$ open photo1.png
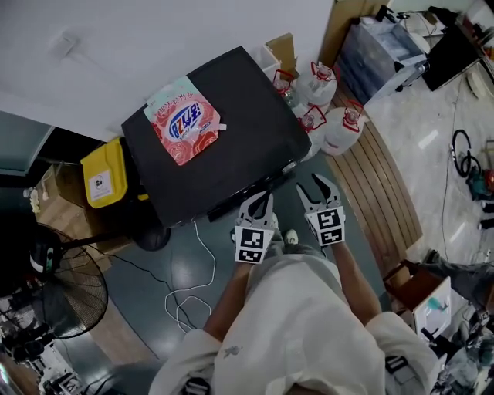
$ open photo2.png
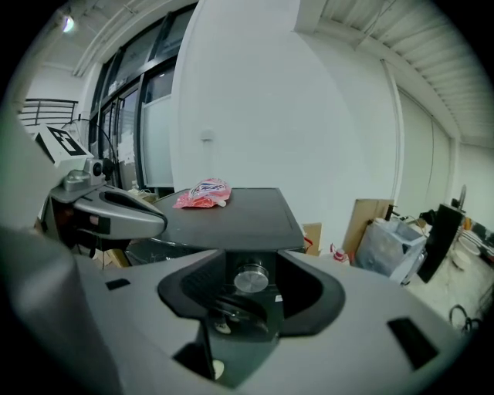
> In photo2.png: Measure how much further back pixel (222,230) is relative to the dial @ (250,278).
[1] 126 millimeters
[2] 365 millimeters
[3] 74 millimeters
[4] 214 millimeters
[3]
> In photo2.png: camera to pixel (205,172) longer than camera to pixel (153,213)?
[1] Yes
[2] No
[1]
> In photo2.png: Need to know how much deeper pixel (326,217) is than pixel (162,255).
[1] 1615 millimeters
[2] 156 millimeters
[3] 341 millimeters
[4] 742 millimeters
[4]
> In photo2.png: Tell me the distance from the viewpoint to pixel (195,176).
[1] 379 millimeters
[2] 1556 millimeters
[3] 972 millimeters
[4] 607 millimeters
[3]
